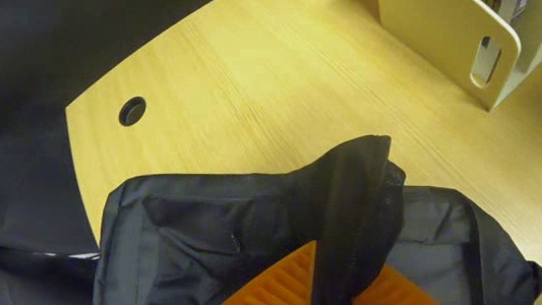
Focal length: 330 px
quick check: the table at (281,53) or the bag at (209,236) closer to cam?
A) the table
B) the bag

B)

Could you figure out which of the spot at (483,174) and the spot at (165,44) is farther away?
A) the spot at (483,174)
B) the spot at (165,44)

B)

From the camera, how far is the spot at (254,148)?
A) 406 millimeters
B) 220 millimeters

A)

The spot at (49,92) or the spot at (244,163), which one's closer?
A) the spot at (49,92)
B) the spot at (244,163)

B)

